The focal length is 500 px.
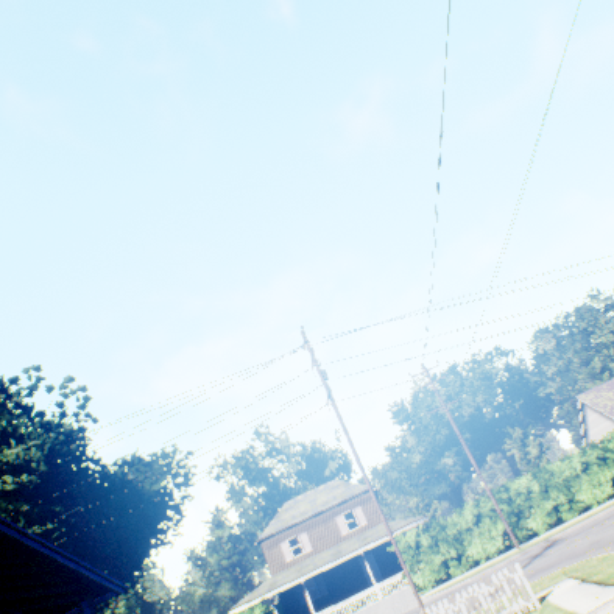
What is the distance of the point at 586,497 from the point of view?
27138 millimetres

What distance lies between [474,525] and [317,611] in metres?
17.7

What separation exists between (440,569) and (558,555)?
10.2 meters

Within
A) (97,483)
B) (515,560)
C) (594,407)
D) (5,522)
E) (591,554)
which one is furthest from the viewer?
(97,483)

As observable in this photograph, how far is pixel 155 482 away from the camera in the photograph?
53.9 metres

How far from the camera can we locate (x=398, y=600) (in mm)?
29795

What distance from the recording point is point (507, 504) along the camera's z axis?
92.5 feet

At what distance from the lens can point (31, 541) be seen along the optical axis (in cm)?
1043

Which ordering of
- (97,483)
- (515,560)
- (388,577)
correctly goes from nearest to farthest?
1. (515,560)
2. (388,577)
3. (97,483)

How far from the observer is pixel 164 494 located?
54411 millimetres

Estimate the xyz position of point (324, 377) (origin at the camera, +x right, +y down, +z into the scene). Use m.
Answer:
(0.84, 2.95, 19.57)

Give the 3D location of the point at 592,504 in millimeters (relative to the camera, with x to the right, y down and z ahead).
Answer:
(17322, 12040, 27391)

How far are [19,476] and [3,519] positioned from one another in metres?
43.6

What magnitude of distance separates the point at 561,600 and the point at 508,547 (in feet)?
57.0

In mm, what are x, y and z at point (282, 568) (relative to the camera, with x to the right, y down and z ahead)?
(-1766, 21744, 39892)

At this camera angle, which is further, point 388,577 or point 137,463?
point 137,463

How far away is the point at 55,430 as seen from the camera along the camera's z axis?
2317 inches

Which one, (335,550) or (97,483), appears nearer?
(335,550)

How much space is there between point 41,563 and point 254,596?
30774 mm

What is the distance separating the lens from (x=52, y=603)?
1089 centimetres

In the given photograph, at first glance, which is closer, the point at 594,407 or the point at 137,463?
the point at 594,407

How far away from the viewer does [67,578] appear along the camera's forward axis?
1162 centimetres

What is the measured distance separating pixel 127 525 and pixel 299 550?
867 inches
